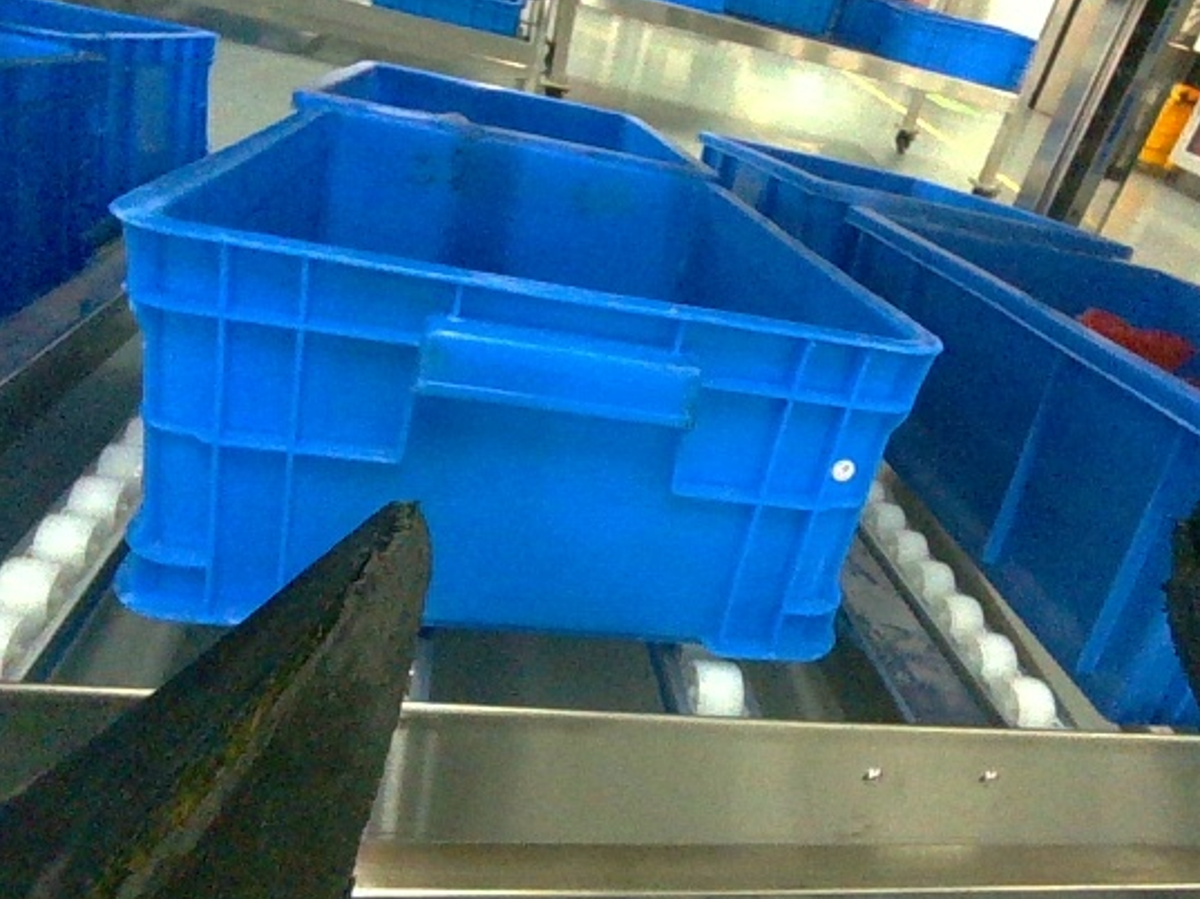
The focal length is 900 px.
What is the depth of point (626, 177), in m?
0.743
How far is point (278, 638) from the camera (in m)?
0.078
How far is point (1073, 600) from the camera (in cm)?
48.7
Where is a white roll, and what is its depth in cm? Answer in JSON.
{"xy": [70, 540], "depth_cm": 39.8}
